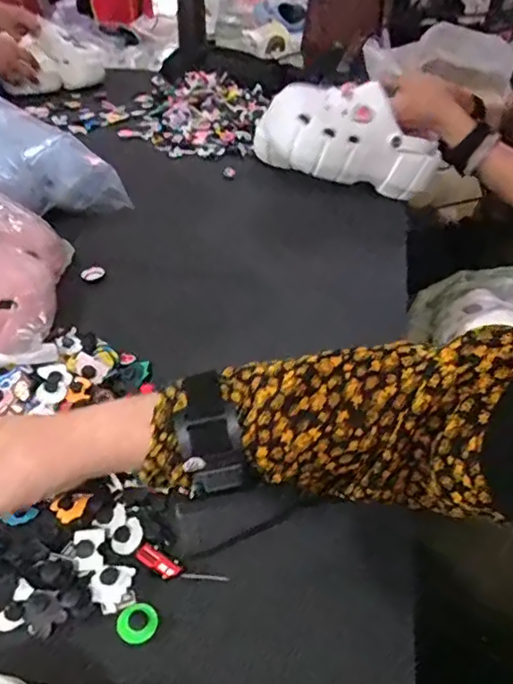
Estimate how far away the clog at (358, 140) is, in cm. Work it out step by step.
Edges: (264, 112), (441, 161)
Actual size ≈ 26.0 cm
Size in pixels = √((441 - 264)² + (161 - 112)²) = 184 px
Focal length ≈ 570 px
Distance = focal length · actual size / size in pixels = 570 · 26.0 / 184 = 80.5 cm
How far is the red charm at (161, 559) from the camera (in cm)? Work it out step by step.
Edges: (138, 548), (179, 576)
Actual size ≈ 3.3 cm
Size in pixels = √((179 - 138)² + (576 - 548)²) = 50 px
Distance = focal length · actual size / size in pixels = 570 · 3.3 / 50 = 37.6 cm
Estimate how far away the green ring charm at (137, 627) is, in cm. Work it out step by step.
Edges: (115, 625), (159, 625)
Actual size ≈ 2.7 cm
Size in pixels = 159 - 115 = 44 px
Distance = focal length · actual size / size in pixels = 570 · 2.7 / 44 = 35.0 cm
